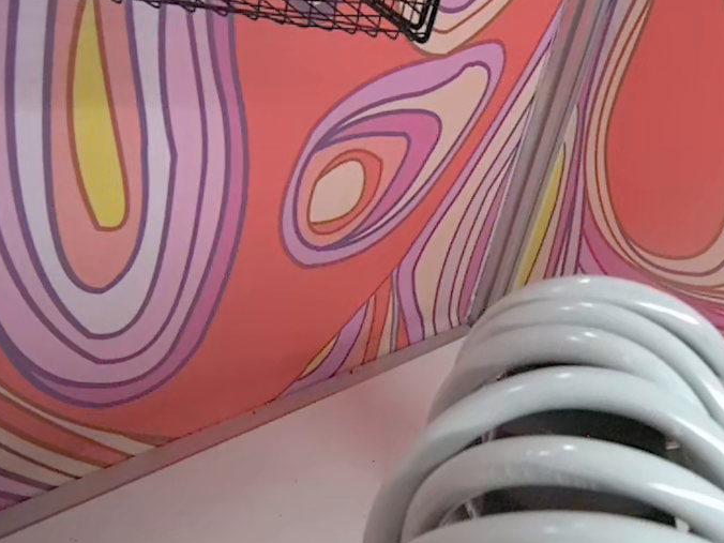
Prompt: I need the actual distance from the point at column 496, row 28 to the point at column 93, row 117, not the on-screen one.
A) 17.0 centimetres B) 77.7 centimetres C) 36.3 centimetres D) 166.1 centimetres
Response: C

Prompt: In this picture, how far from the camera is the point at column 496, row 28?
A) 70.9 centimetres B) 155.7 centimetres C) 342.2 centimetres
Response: A

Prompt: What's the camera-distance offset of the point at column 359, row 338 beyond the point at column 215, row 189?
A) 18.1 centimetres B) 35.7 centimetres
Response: A

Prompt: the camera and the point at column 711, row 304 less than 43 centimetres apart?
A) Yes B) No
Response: B

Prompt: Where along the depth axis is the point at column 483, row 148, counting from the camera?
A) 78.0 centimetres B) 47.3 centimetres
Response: A

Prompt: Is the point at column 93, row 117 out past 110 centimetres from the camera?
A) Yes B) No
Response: B

